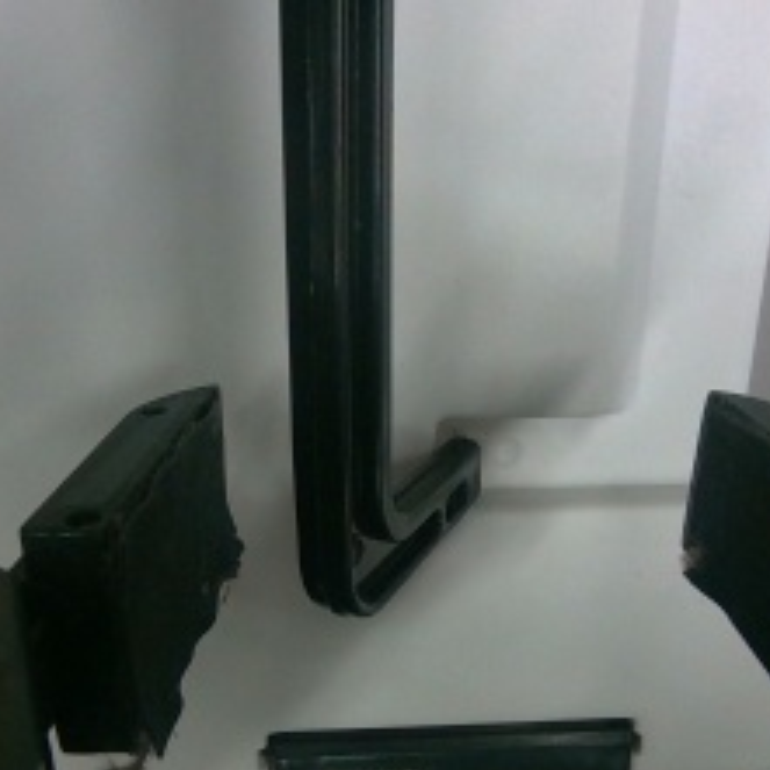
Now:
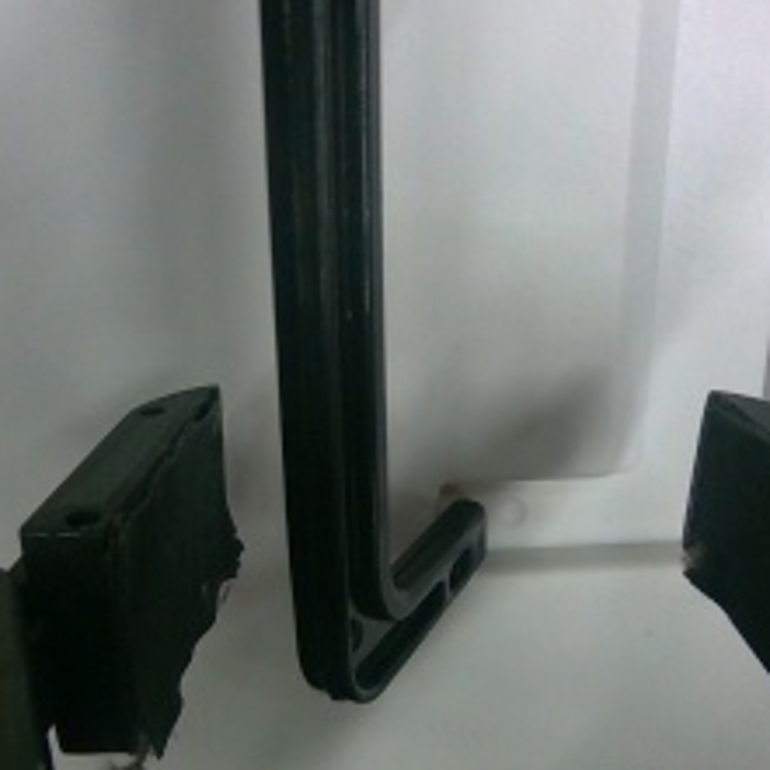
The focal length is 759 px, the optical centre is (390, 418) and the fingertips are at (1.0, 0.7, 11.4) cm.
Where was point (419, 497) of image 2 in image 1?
[419, 433]
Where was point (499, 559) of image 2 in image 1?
[493, 497]
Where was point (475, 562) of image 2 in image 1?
[470, 497]
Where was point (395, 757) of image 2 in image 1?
[386, 692]
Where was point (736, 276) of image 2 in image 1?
[729, 253]
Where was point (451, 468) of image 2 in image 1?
[449, 409]
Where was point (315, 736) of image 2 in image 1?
[311, 665]
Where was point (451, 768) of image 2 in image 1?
[439, 704]
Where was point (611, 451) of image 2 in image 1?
[604, 395]
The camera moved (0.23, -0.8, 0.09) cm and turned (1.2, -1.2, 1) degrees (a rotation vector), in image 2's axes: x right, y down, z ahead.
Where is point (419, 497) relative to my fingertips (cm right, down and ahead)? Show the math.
Match in image 1: (419, 433)
Lens distortion: small
Without the rotation = (419, 433) rotated by (-1.2, 1.2, -1) degrees = (435, 448)
Disparity in y = 448 − 497 = -49 px
Pixels from centre = 448 − 418 = 30 px
Depth = (focal length × move down − pixels from centre × move ahead) ÷ disparity = (759 × (-0.8) − 30 × 0.09) ÷ (-49) = (-607.2 − 2.7) ÷ (-49) = -609.9 ÷ (-49) = 12.4 cm
Right of the camera = (x − centre x) × depth ÷ focal length = (419 − 390) × 12.4 ÷ 759 = 0.5 cm
Down from the camera = (y − centre y) × depth ÷ focal length = (497 − 418) × 12.4 ÷ 759 = 1.3 cm
Offset = (right, down, depth) − fingertips = (0.5, 1.3, 12.4) − (1.0, 0.7, 11.4) = (-0.5, 0.6, 1.0) cm
Would the fingertips close on that exact spot? maybe
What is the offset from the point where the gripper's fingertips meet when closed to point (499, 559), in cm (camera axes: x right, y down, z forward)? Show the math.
Match in image 1: (493, 497)
Lens distortion: small
Without the rotation = (493, 497) rotated by (-1.2, 1.2, -1) degrees = (511, 511)
Disparity in y = 511 − 559 = -48 px
Pixels from centre = 511 − 418 = 93 px
Depth = (focal length × move down − pixels from centre × move ahead) ÷ disparity = (759 × (-0.8) − 93 × 0.09) ÷ (-48) = (-607.2 − 8.37) ÷ (-48) = -615.57 ÷ (-48) = 12.8 cm
Right of the camera = (x − centre x) × depth ÷ focal length = (499 − 390) × 12.8 ÷ 759 = 1.8 cm
Down from the camera = (y − centre y) × depth ÷ focal length = (559 − 418) × 12.8 ÷ 759 = 2.4 cm
Offset = (right, down, depth) − fingertips = (1.8, 2.4, 12.8) − (1.0, 0.7, 11.4) = (0.8, 1.7, 1.4) cm
Would the fingertips close on that exact spot? no
